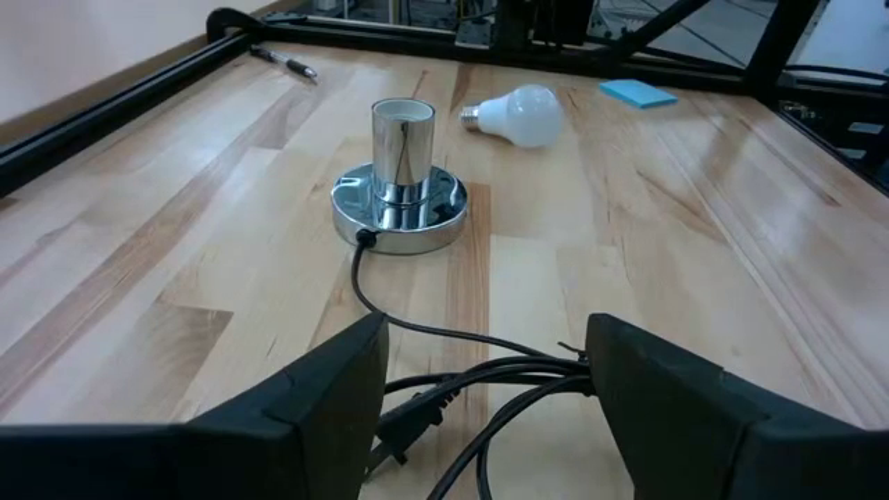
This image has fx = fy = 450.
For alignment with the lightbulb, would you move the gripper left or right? Right.
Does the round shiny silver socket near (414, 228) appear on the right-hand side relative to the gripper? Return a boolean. False
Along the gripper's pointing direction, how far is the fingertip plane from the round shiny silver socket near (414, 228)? ~181 millimeters.
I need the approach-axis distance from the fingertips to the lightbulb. ~334 millimeters.
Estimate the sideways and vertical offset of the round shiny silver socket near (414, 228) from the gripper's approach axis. Left: 32 millimeters / down: 28 millimeters.
